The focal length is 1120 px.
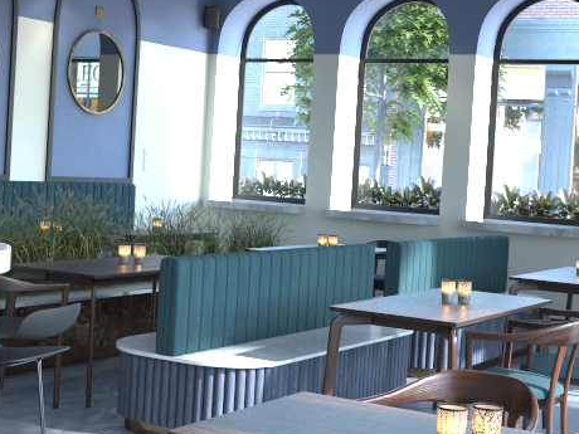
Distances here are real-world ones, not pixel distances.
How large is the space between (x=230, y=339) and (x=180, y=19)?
23.1 ft

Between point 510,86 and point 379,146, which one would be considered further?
point 379,146

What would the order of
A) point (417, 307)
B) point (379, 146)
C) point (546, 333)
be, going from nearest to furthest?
point (546, 333) < point (417, 307) < point (379, 146)

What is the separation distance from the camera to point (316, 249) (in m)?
6.88

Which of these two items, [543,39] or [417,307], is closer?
[417,307]

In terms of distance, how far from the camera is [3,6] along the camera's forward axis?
1019 cm

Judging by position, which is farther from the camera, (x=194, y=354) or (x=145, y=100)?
(x=145, y=100)

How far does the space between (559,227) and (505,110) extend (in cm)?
153

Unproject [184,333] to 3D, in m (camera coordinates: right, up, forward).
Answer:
(-0.54, -0.60, 5.73)

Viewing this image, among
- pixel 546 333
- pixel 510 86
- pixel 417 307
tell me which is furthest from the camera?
pixel 510 86

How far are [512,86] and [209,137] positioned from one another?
358 centimetres

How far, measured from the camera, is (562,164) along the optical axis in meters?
11.3

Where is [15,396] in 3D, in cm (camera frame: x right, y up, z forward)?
(-160, -105, 662)

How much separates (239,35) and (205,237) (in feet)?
13.4

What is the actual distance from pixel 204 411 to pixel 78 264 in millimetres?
1764

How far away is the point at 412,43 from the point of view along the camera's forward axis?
40.0 ft

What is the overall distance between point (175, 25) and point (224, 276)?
690 cm

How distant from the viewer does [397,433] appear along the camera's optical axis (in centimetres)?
300

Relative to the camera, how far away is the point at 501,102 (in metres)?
11.7

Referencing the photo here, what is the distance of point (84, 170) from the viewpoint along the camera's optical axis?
37.1ft

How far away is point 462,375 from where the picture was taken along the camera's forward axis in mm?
3819

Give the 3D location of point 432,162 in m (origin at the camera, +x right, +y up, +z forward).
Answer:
(1.55, 0.59, 12.07)

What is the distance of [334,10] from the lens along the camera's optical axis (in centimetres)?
1212
